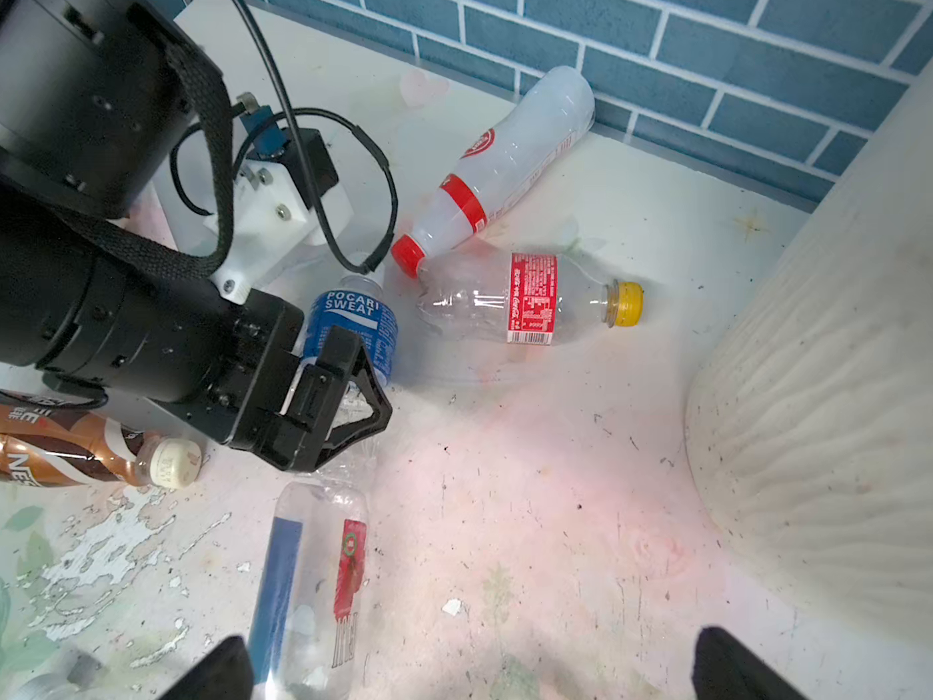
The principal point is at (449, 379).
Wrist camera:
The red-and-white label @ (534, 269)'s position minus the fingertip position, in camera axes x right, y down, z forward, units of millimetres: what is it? [49, -131, 218]
